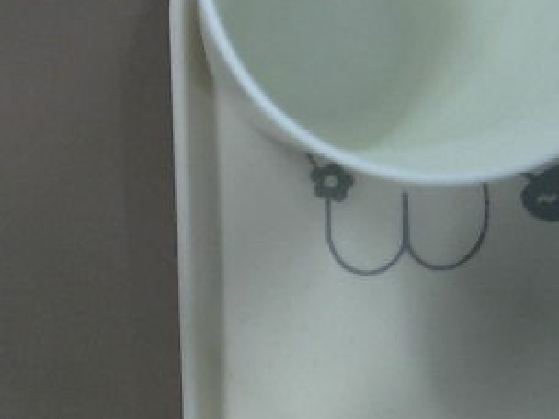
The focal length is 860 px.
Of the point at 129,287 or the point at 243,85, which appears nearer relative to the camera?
the point at 243,85

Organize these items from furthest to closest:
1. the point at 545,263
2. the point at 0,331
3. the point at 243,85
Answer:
the point at 545,263, the point at 0,331, the point at 243,85

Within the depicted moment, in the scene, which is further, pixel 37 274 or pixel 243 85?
pixel 37 274

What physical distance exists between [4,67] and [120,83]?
2.9cm

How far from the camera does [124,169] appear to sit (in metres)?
0.210

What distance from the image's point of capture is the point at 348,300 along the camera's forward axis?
22.0 centimetres

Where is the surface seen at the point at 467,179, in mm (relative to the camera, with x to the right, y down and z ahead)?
(28, -4, 135)

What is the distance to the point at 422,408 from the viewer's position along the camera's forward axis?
224 millimetres

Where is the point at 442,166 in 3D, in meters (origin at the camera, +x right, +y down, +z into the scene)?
(0.026, -0.007, 0.143)

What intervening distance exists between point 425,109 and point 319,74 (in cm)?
2.7

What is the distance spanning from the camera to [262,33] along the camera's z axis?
0.214m

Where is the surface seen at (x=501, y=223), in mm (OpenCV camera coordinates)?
(56, 4, 227)

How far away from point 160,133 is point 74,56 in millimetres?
28

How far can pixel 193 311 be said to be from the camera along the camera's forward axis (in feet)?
0.697

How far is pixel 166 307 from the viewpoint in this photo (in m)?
0.213

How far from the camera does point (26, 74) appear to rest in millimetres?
205

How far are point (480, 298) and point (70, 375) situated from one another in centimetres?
10.6

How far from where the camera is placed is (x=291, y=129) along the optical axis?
5.34 inches

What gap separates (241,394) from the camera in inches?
8.48

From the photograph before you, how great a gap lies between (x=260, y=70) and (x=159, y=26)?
0.027m

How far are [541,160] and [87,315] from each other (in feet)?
0.384

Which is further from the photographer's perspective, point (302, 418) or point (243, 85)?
point (302, 418)

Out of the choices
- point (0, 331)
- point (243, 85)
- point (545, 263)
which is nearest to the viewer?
point (243, 85)
